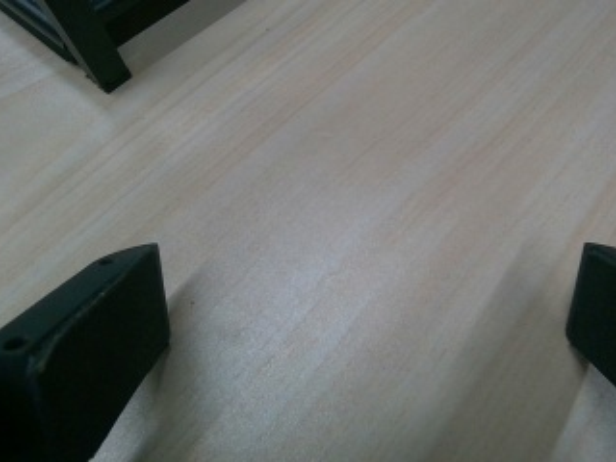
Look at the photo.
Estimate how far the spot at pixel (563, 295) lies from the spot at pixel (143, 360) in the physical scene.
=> 0.114 m
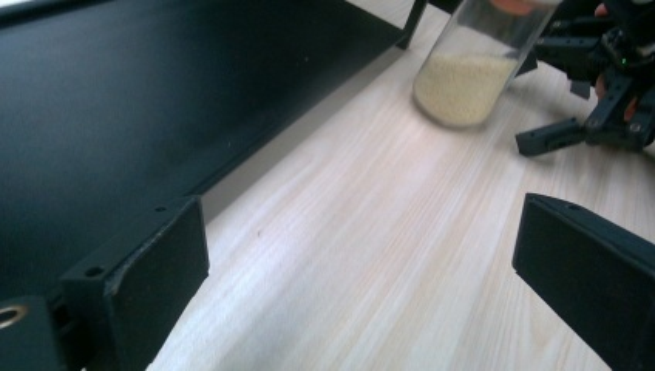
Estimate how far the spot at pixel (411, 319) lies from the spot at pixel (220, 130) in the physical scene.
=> 0.145 m
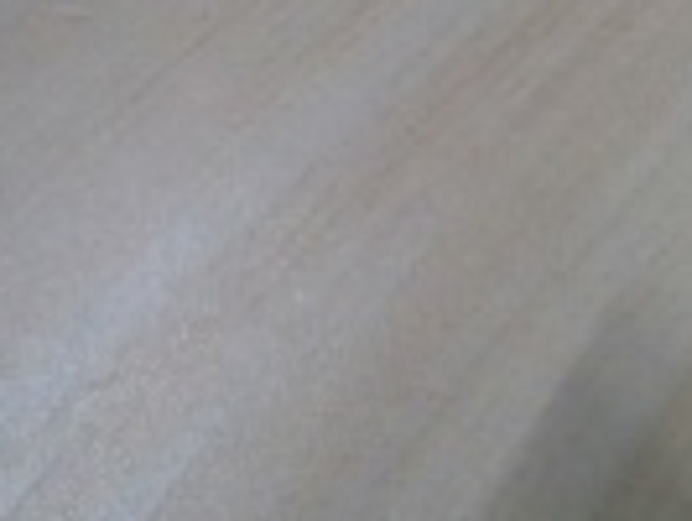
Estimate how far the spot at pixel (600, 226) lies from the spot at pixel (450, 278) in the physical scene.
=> 0.022 m
